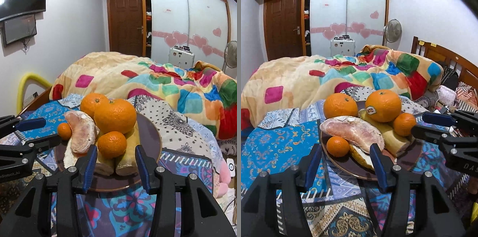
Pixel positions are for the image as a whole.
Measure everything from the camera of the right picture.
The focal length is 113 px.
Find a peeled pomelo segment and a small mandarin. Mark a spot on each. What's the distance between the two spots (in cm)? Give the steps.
Peeled pomelo segment: at (353, 130), depth ≈ 17.0 cm
Small mandarin: at (338, 146), depth ≈ 15.4 cm
Difference across the image ≈ 3.0 cm
Depth difference = 17.0 - 15.4 = 1.6 cm
Distance = √(difference across the image² + depth difference²) = √(3.0² + 1.6²) = 3.4 cm
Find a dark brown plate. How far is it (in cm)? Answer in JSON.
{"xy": [346, 170], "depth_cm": 14.3}
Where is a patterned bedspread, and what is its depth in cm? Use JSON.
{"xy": [272, 146], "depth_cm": 18.9}
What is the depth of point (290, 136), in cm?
20.9
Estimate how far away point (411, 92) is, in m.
0.510
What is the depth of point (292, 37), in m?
1.701
